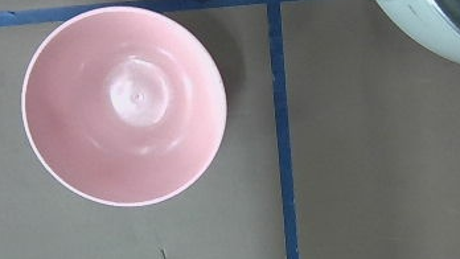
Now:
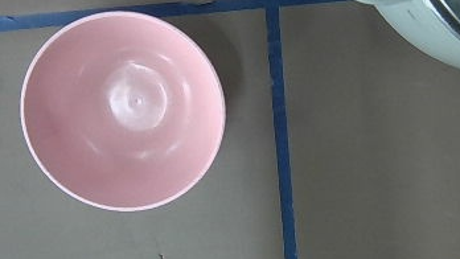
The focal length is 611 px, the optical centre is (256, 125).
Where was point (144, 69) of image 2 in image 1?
[146, 64]
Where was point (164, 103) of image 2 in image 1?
[165, 99]
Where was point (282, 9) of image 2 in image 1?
[283, 5]
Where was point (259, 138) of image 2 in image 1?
[261, 133]
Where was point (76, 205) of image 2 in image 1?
[77, 200]
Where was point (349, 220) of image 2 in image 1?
[351, 216]
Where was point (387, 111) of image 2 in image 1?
[389, 107]
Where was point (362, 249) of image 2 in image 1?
[364, 245]
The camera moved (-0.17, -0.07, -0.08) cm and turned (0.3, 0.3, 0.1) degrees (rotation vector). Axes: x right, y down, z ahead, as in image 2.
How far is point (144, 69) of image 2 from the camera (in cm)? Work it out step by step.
Match in image 1: (146, 64)
Lens distortion: small
Without the rotation = (146, 64) rotated by (-0.3, -0.3, -0.1) degrees = (143, 67)
Parallax in y = 67 − 69 = -2 px, too small to triangulate
Depth by eye ≈ 44.4 cm
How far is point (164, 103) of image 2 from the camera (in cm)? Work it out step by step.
Match in image 1: (165, 99)
Lens distortion: small
Without the rotation = (165, 99) rotated by (-0.3, -0.3, -0.1) degrees = (162, 102)
Parallax in x = 162 − 164 = -2 px, too small to triangulate
Depth by eye ≈ 45.0 cm
